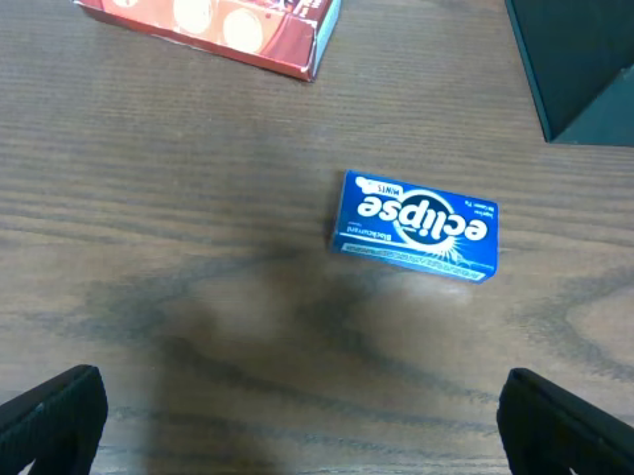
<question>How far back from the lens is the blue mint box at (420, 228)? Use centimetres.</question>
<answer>19.8</answer>
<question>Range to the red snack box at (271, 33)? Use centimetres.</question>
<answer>22.7</answer>
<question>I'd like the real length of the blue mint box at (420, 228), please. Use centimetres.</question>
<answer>7.5</answer>
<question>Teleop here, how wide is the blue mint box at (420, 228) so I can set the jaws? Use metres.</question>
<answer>0.039</answer>
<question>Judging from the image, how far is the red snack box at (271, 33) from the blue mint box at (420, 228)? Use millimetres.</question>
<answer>129</answer>
